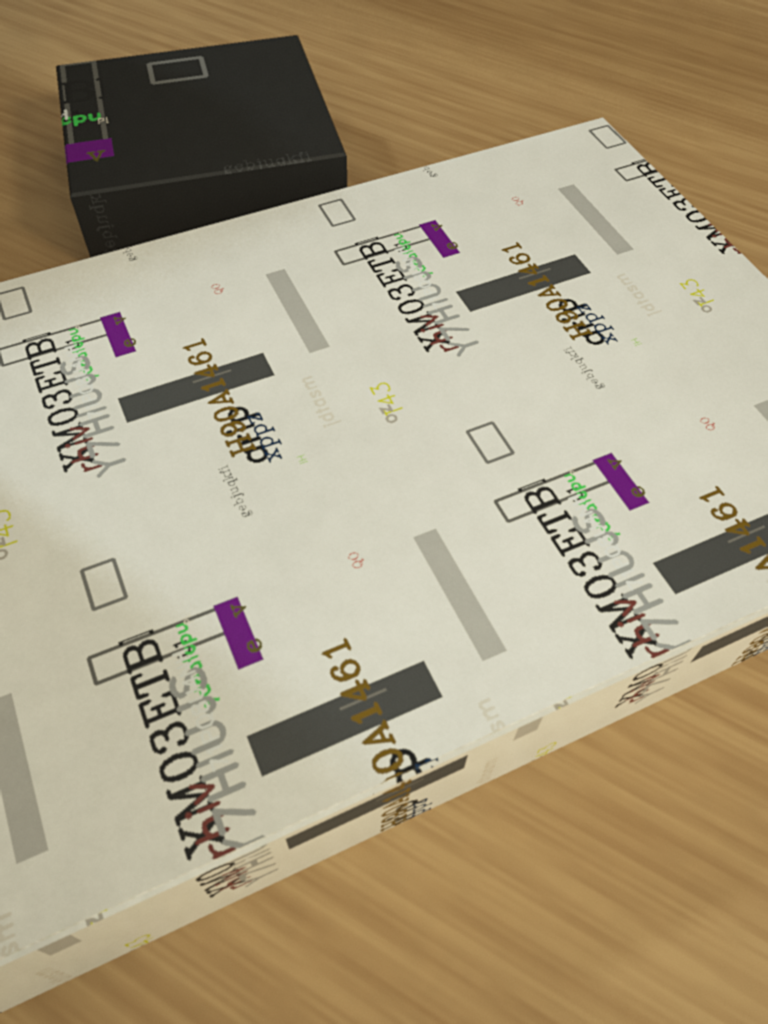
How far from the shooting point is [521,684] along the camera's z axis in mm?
168

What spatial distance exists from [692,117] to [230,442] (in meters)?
0.241

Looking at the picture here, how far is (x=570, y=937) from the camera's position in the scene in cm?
17.2

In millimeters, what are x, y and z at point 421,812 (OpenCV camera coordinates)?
(8, 64, 184)

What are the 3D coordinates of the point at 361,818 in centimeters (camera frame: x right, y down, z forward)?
(-0.4, 5.9, 16.6)

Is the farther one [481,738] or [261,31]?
[261,31]

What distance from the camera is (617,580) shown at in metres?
0.181

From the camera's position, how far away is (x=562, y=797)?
7.38 inches

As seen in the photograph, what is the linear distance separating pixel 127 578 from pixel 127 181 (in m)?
0.140

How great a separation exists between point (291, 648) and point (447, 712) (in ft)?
0.108

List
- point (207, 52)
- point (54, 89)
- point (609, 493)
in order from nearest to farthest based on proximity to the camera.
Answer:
point (609, 493) < point (207, 52) < point (54, 89)

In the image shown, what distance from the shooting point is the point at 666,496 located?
19.3 cm

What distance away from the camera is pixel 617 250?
9.38 inches

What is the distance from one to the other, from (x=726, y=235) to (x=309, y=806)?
0.238 metres

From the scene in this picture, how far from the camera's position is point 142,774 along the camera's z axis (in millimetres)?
157

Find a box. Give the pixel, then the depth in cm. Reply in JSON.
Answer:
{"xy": [193, 139], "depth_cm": 27.1}

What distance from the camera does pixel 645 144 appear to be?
32.0cm

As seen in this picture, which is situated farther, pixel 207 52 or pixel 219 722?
pixel 207 52
